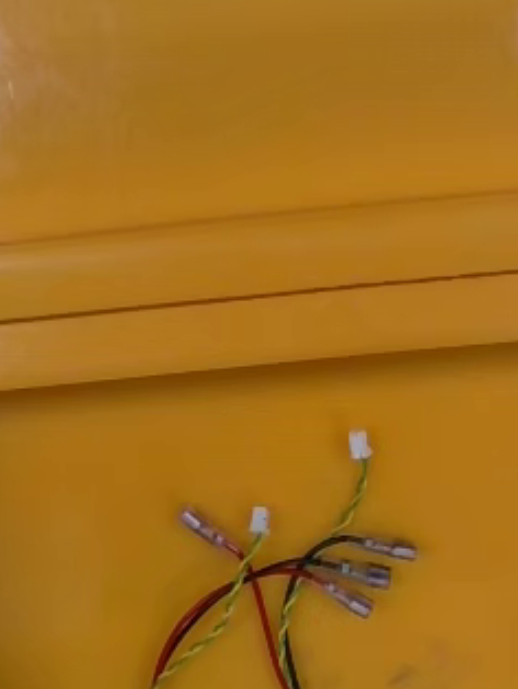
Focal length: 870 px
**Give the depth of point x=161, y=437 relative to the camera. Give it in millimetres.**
269

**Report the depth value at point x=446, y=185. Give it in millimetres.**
256

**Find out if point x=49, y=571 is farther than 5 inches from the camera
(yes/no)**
yes

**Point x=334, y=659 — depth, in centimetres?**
27.2

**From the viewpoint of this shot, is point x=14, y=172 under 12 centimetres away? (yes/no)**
no

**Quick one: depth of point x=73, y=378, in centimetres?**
20.4

